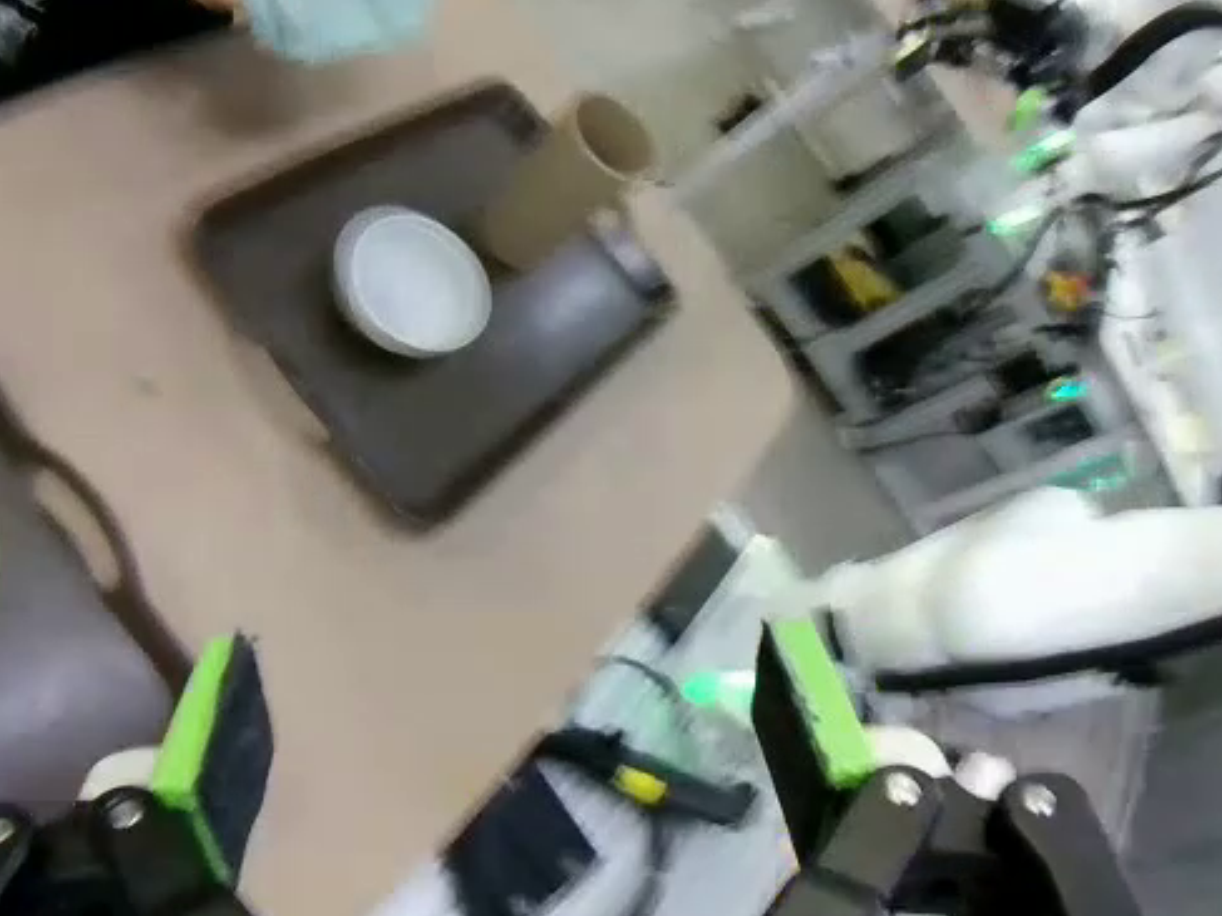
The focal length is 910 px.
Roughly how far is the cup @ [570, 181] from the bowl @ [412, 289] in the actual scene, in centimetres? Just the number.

14.5

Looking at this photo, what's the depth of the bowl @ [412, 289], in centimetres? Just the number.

67.7

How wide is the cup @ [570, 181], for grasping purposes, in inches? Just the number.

2.5

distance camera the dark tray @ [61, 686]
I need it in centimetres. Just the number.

45.6

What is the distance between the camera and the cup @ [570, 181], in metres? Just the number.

0.679

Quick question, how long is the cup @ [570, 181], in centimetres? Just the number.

17.0

